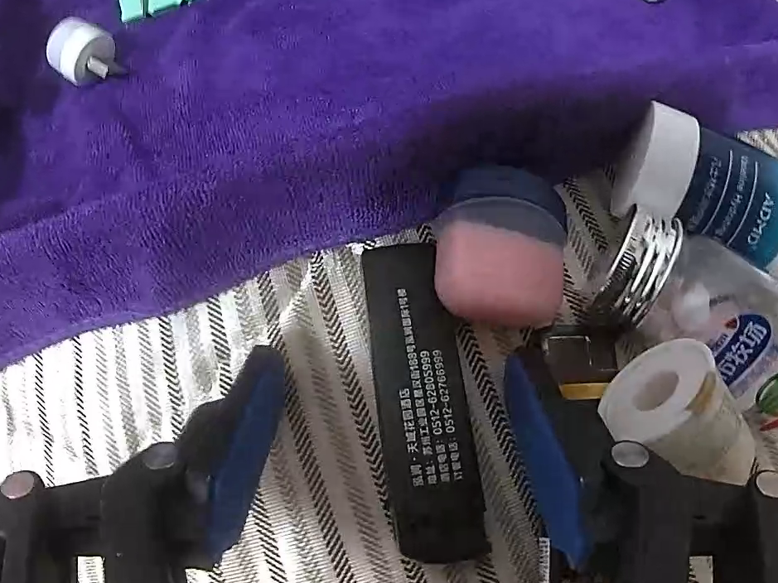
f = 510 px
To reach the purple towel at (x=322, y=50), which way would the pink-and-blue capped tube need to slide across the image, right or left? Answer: Left
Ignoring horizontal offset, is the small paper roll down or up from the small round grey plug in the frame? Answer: Down
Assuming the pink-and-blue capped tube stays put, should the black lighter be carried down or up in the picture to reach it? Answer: Up
